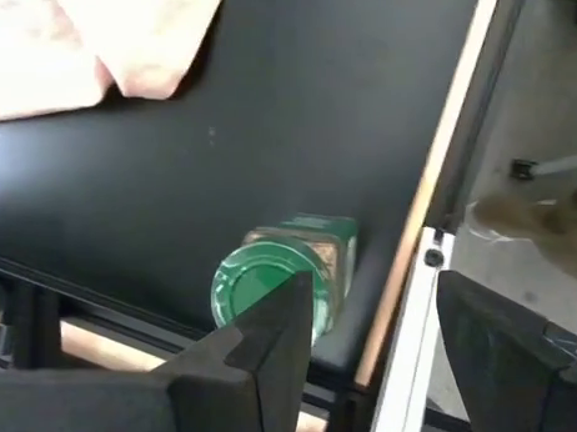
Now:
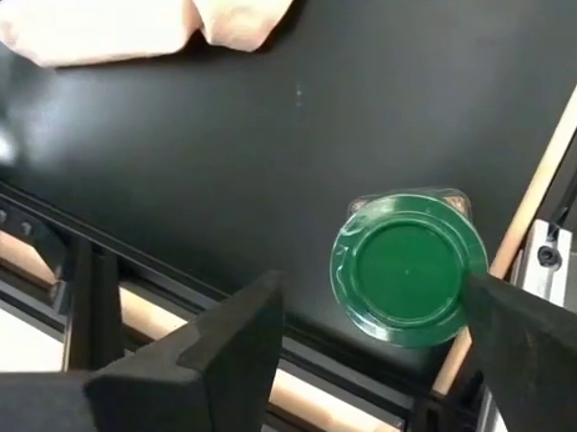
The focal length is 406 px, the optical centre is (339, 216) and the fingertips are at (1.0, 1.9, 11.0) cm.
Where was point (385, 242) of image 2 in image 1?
[252, 275]
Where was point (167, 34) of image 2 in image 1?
[84, 90]
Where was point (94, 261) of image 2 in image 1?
[35, 302]
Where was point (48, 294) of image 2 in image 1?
out of view
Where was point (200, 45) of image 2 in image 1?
[119, 97]
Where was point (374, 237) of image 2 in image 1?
[245, 272]
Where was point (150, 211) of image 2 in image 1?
[87, 249]
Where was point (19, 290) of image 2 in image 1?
out of view
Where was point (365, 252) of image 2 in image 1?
[238, 281]
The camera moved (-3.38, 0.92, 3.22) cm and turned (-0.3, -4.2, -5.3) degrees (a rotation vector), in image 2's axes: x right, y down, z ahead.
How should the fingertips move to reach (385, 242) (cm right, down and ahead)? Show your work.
Match in image 1: (252, 275)
Lens distortion: small
With the camera's turn undone = (252, 275) rotated by (0.3, 4.2, 5.3) degrees = (278, 265)
Parallax in x = 278 − 385 = -107 px
Pixels from centre = 278 − 339 = -61 px
Depth = (focal length × move right − pixels from centre × move ahead) ÷ parallax = (406 × (-3.38) − (-61) × 3.22) ÷ (-107) = (-1372.28 − (-196.42)) ÷ (-107) = -1175.86 ÷ (-107) = 11.0 cm
Right of the camera = (x − centre x) × depth ÷ focal length = (385 − 339) × 11.0 ÷ 406 = 1.2 cm
Down from the camera = (y − centre y) × depth ÷ focal length = (242 − 216) × 11.0 ÷ 406 = 0.7 cm
Offset = (right, down, depth) − fingertips = (1.2, 0.7, 11.0) − (1.0, 1.9, 11.0) = (0.2, -1.2, 0.0) cm
If I closed now, would that point be between the fingertips? maybe
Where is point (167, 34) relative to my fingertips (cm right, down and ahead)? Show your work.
Match in image 1: (84, 90)
Lens distortion: small
With the camera's turn undone = (84, 90) rotated by (0.3, 4.2, 5.3) degrees = (135, 72)
Parallax in y = 72 − 34 = 38 px
Pixels from centre = 72 − 216 = -144 px
Depth = (focal length × move down − pixels from centre × move ahead) ÷ parallax = (406 × 0.92 − (-144) × 3.22) ÷ 38 = (373.52 − (-463.68)) ÷ 38 = 837.2 ÷ 38 = 22.0 cm
Right of the camera = (x − centre x) × depth ÷ focal length = (167 − 339) × 22.0 ÷ 406 = -9.3 cm
Down from the camera = (y − centre y) × depth ÷ focal length = (34 − 216) × 22.0 ÷ 406 = -9.9 cm
Offset = (right, down, depth) − fingertips = (-9.3, -9.9, 22.0) − (1.0, 1.9, 11.0) = (-10.3, -11.8, 11.0) cm
If I closed now, would that point be between the fingertips? no
